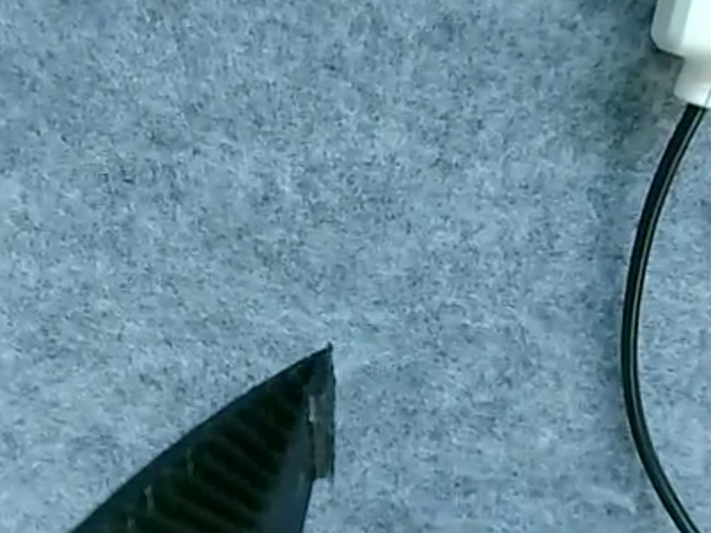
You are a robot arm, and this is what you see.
A string stretched from the point at (x=582, y=115) to the point at (x=619, y=100) would measure 0.8 centimetres.
The point at (x=619, y=100) is at a depth of 15.8 centimetres.
Of the two, the point at (x=371, y=409) and the point at (x=582, y=115), the one nearest the camera is the point at (x=582, y=115).
In the real scene, the point at (x=371, y=409) and the point at (x=387, y=296) are separated by 2.8 centimetres, point to point.
The distance from the camera to the point at (x=483, y=199) is 16.7 centimetres.
The image puts the point at (x=463, y=332) at a depth of 17.6 centimetres.
The point at (x=181, y=287) sits 18.4 centimetres from the camera.
